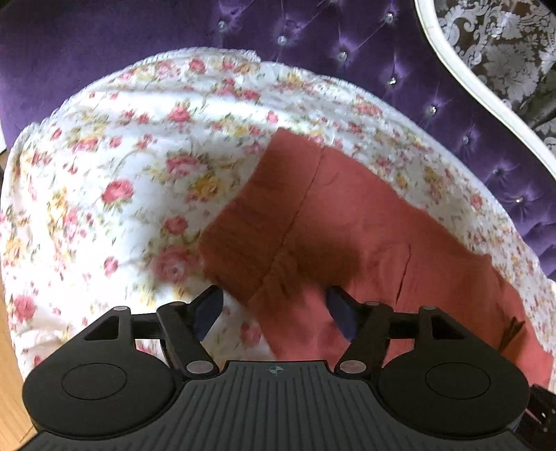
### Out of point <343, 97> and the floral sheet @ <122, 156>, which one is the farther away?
Point <343, 97>.

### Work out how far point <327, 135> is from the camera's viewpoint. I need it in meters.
0.267 meters.

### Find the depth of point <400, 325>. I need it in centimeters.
8.7 centimeters.

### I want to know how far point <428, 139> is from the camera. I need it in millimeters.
377 millimeters.

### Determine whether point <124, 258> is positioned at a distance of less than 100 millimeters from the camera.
No.

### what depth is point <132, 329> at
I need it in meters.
0.077 meters.

